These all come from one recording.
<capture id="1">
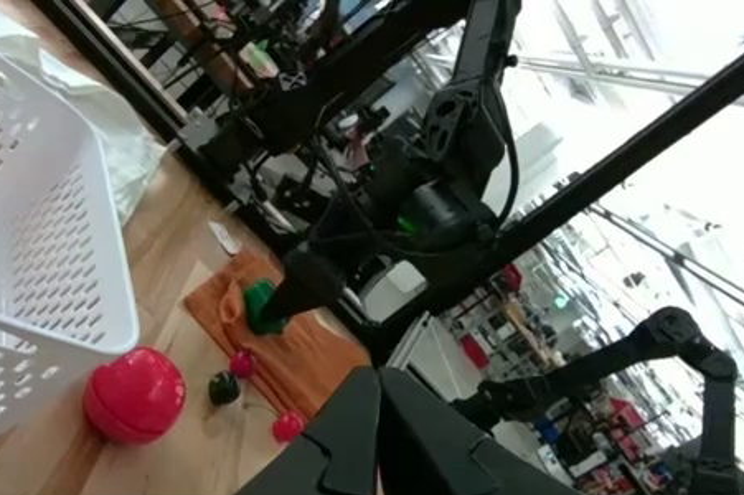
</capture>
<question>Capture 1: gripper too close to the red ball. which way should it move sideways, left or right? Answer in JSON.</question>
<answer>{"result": "right"}</answer>
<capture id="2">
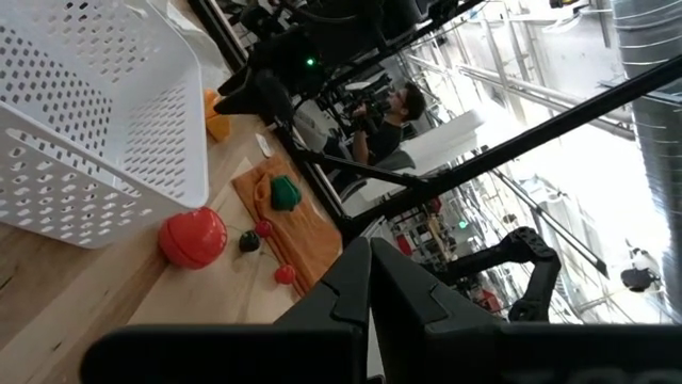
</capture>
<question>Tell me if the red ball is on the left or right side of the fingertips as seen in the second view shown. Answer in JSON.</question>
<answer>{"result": "left"}</answer>
